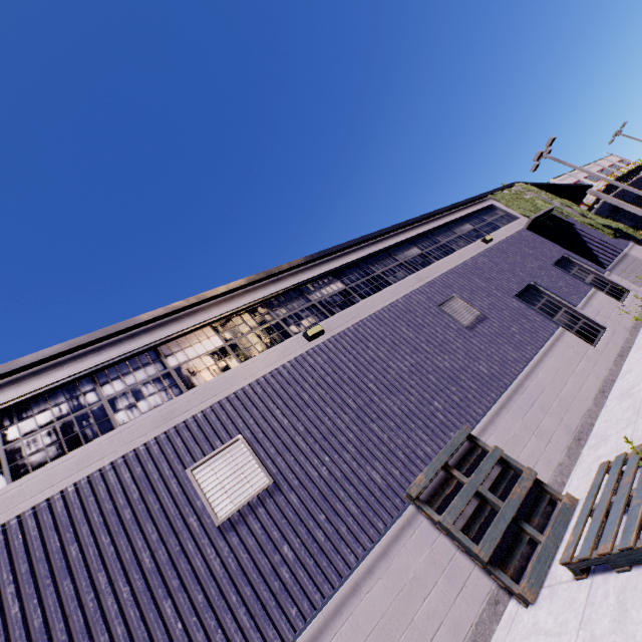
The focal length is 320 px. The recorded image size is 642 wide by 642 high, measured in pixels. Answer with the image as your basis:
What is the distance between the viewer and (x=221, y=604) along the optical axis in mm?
4125

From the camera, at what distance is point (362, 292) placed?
30.5ft

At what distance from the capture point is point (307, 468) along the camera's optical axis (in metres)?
5.47

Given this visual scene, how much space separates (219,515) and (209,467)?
28.6 inches

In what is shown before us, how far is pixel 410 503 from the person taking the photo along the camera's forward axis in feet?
17.4

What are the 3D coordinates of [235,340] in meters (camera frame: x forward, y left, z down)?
(7.32, 1.96, 0.45)

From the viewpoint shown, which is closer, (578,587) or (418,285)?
(578,587)

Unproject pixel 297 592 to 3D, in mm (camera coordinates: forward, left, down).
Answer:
(4328, 318, 3659)

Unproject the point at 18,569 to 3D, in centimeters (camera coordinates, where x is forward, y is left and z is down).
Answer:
(404, 381, 313)

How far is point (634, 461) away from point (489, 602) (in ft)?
9.20

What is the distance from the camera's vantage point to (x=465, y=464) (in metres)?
5.84

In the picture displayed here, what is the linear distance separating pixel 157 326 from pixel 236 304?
1.80 metres

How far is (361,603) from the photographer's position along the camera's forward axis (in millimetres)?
4359

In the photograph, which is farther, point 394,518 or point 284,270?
point 284,270

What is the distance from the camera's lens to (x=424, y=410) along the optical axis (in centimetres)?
667

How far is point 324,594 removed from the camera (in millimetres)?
4363

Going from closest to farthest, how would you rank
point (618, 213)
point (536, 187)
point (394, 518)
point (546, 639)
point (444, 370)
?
point (546, 639) < point (394, 518) < point (444, 370) < point (536, 187) < point (618, 213)

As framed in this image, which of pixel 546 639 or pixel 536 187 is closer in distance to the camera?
pixel 546 639

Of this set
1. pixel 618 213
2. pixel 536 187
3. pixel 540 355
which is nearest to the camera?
pixel 540 355

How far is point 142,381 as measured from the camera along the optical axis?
20.5 ft

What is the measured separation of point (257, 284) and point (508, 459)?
675 centimetres

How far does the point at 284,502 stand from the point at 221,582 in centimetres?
126

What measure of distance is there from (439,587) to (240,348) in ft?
17.8
